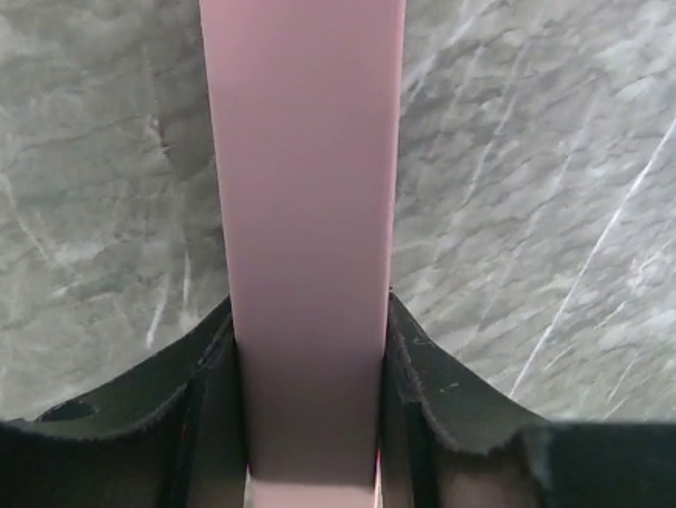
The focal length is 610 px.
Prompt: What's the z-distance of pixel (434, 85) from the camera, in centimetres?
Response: Its depth is about 15.5 cm.

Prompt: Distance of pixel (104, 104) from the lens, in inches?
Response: Depth: 4.9 in.

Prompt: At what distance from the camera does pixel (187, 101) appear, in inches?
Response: 5.2 in or so.

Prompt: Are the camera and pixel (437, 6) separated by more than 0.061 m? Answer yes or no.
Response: yes

